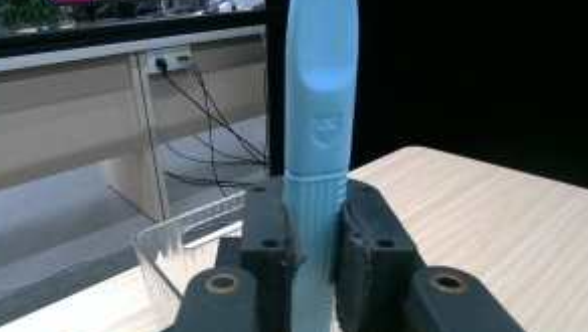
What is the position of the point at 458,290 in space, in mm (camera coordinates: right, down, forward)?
(26, 20, 69)

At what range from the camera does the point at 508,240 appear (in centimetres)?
41.4

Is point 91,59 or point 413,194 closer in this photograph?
point 413,194

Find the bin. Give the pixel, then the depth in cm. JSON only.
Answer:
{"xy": [180, 252], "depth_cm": 24.0}

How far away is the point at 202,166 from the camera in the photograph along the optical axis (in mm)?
2134

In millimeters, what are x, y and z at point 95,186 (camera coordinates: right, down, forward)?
(-1007, 102, 2165)

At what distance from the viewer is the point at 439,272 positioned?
74 millimetres

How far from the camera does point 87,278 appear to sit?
1.475 meters

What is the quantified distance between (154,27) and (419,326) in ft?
3.574

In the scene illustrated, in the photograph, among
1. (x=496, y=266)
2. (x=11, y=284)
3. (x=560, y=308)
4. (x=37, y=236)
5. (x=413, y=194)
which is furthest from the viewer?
(x=37, y=236)

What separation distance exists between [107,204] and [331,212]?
2087mm

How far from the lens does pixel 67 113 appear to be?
1379 millimetres

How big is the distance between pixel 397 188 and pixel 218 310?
48.3 cm

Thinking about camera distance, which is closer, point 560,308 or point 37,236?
point 560,308

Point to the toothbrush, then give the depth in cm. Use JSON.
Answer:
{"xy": [317, 143], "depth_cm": 8.5}

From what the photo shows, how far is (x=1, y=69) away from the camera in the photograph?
1080 millimetres

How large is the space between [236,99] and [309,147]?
1773 mm

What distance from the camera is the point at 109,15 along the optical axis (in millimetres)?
1792

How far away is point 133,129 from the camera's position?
155.7cm
